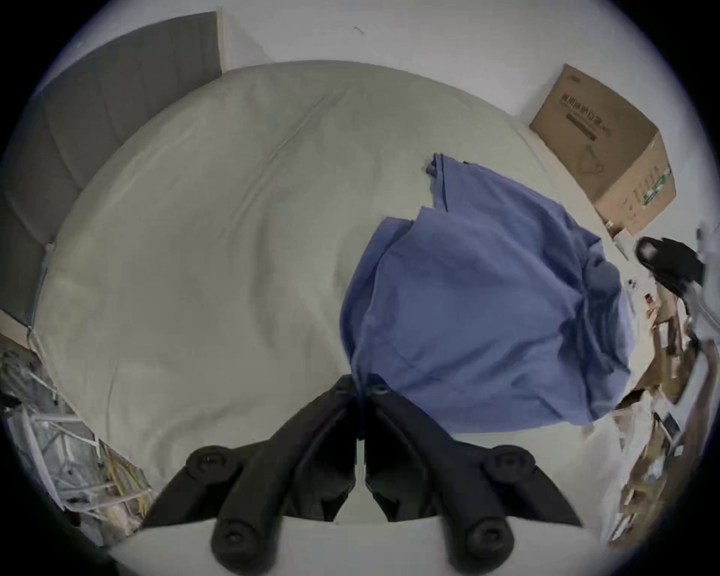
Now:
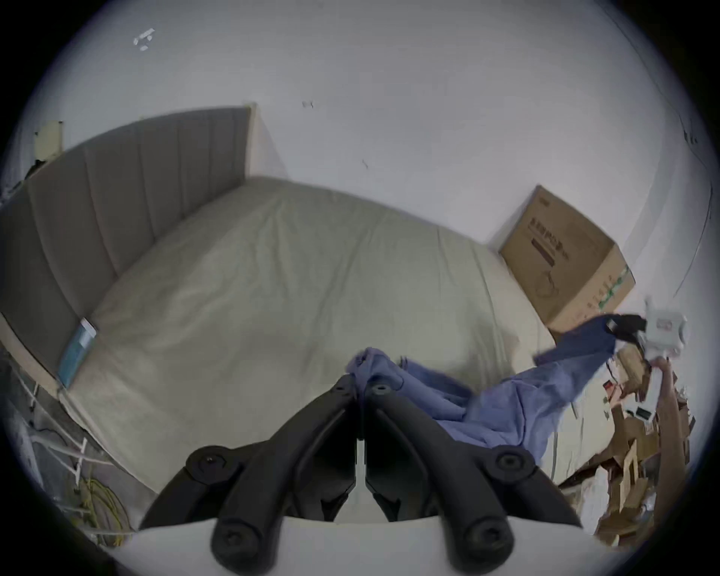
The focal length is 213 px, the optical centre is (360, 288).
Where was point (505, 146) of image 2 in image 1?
out of view
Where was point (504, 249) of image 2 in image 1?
[535, 123]
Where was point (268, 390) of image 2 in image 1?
[204, 200]
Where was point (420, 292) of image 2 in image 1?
[448, 116]
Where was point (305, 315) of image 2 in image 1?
[281, 120]
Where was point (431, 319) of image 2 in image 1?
[469, 138]
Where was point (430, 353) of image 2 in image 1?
[478, 164]
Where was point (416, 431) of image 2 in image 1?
on the gripper
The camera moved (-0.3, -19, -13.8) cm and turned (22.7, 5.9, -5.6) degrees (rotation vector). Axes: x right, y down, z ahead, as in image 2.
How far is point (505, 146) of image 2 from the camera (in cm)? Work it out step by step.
Same point in image 1: out of view, so can't triangulate
Depth by eye ≈ 73.9 cm
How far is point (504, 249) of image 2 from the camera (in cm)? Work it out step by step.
Same point in image 1: (535, 123)
Lens distortion: too large to triangulate
Depth by eye ≈ 109.6 cm
